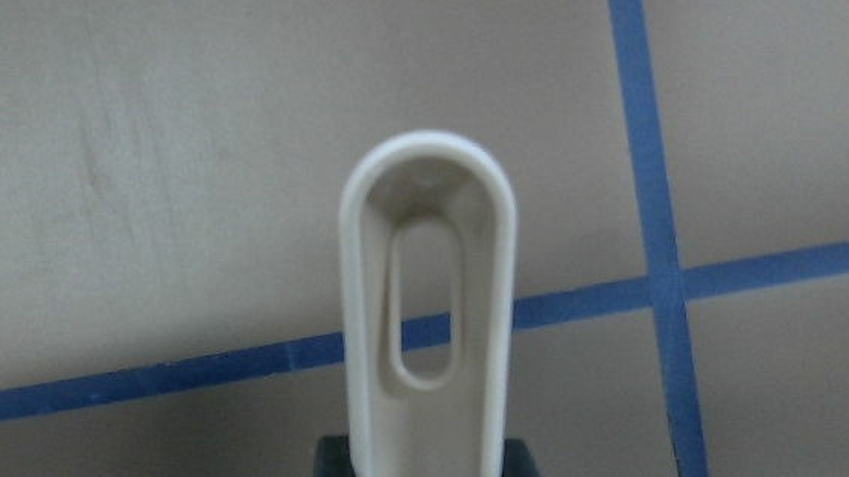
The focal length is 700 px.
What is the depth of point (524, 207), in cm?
22.0
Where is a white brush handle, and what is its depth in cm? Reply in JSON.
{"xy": [428, 435], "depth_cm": 16.2}
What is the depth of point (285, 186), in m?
0.223
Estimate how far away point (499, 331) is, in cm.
14.8
